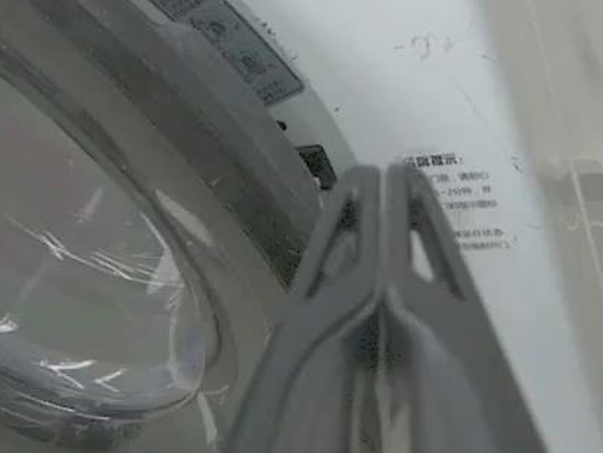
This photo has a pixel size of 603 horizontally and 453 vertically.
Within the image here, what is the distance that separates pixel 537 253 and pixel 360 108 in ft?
0.272

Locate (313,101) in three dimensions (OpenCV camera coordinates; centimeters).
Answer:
(0.4, -4.4, 24.9)

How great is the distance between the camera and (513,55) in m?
0.223

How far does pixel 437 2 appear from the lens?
20.4 cm

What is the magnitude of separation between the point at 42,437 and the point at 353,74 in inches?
14.85

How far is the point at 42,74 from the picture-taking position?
0.722ft

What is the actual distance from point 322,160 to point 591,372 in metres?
0.142

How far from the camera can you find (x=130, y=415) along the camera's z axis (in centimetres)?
46.3

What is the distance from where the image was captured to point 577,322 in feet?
0.908

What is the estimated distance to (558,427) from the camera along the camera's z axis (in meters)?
0.322

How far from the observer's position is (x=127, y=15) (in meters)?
0.204

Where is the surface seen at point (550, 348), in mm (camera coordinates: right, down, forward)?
(99, 49, 289)

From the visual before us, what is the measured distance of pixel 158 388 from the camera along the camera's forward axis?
456 mm

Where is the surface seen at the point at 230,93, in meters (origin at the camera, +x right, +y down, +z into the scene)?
(-0.021, -0.040, 0.219)

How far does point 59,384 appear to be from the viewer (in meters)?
0.506

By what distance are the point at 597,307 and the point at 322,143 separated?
0.464 feet
